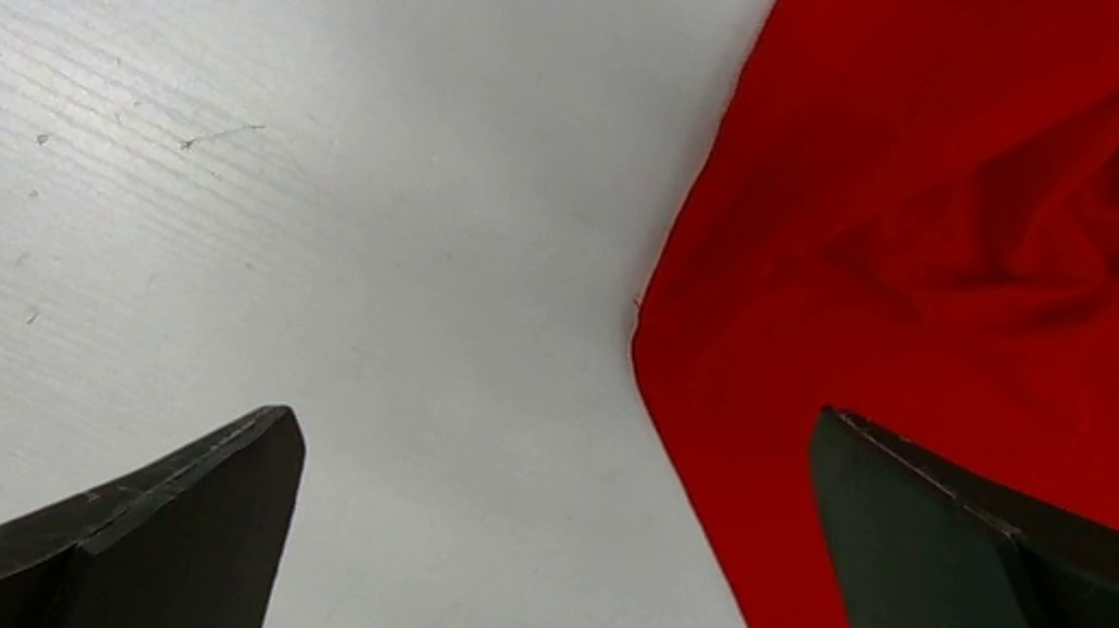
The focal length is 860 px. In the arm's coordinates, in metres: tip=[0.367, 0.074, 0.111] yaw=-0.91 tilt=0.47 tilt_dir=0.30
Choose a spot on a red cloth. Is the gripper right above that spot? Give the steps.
Red cloth: pixel (978, 168)
Where the gripper would land: (487, 231)
Offset right in the picture ~ 0.138 m
Offset up in the picture ~ 0.017 m
Picture right, in the arm's axes = (cos(yaw), sin(yaw)) = (cos(-0.91), sin(-0.91)) = (0.614, -0.790)
Picture up, in the arm's axes = (-sin(yaw), cos(yaw)) = (0.790, 0.614)
Move = offset right * picture right + offset up * picture up = 0.138 * (0.614, -0.790) + 0.017 * (0.790, 0.614) = (0.098, -0.099) m
Goal = tip + move = (0.367, 0.074) + (0.098, -0.099) = (0.465, -0.025) m
Distance to move = sqrt(0.098**2 + (-0.099)**2) = 0.139 m
Lined up (within 0.02 m)? 0.139 >= 0.02, so no
